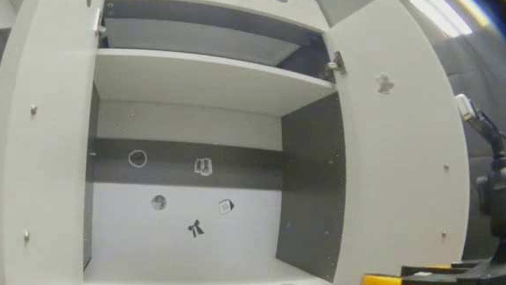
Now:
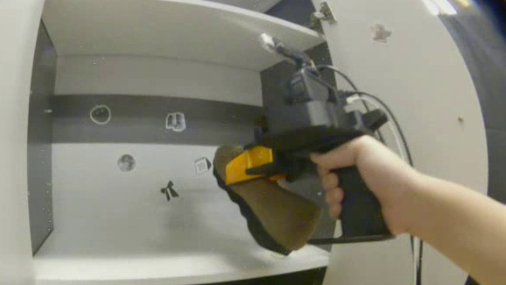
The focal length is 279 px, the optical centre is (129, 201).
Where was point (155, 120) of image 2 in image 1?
[185, 165]
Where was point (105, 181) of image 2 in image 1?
[140, 218]
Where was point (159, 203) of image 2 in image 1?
[187, 238]
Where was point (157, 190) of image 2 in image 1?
[185, 227]
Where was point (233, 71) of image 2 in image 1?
[256, 118]
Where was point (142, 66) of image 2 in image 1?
[175, 114]
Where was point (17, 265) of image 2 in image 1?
out of view
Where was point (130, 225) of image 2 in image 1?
[159, 256]
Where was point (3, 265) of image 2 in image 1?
out of view
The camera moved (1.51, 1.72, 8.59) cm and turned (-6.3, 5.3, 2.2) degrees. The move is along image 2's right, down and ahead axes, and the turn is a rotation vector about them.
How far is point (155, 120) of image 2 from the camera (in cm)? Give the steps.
Match in image 1: (185, 165)
Lens distortion: too large to triangulate
Depth: about 56.5 cm
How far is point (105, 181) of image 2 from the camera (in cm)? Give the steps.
Match in image 1: (140, 218)
Lens distortion: small
With the camera's turn undone = (140, 218) rotated by (6.3, -5.3, -2.2) degrees = (114, 187)
Parallax in x = 114 - 105 = 9 px, too small to triangulate
Depth: about 56.7 cm
